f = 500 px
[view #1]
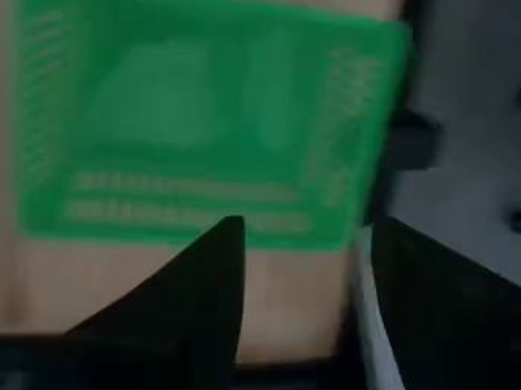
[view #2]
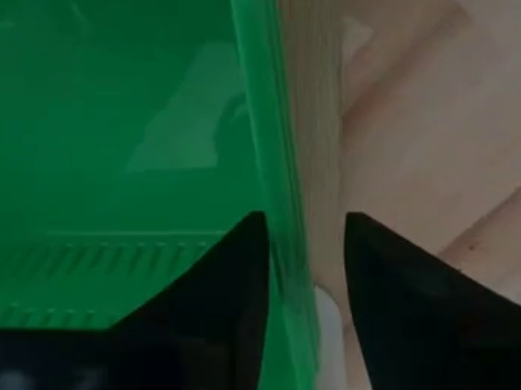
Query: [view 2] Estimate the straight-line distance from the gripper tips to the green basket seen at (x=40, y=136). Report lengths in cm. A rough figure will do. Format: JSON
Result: {"value_cm": 13}
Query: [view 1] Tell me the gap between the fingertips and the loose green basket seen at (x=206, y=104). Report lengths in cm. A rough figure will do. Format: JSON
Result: {"value_cm": 16}
